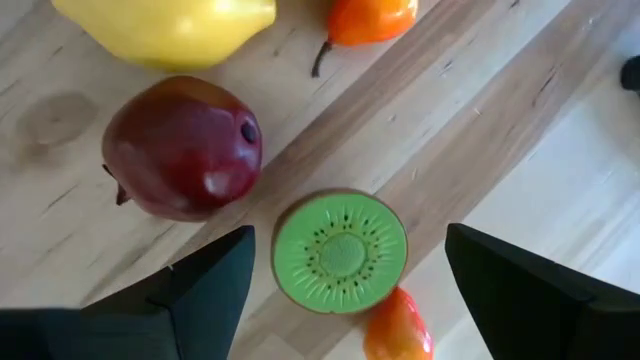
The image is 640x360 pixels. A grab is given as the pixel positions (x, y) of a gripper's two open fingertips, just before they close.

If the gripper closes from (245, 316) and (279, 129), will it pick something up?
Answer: No

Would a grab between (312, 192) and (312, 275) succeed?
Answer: No

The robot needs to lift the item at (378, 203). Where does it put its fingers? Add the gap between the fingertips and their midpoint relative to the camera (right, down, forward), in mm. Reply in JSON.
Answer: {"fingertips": [[258, 282], [395, 186]], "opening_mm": 72, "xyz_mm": [1, 23, 140]}

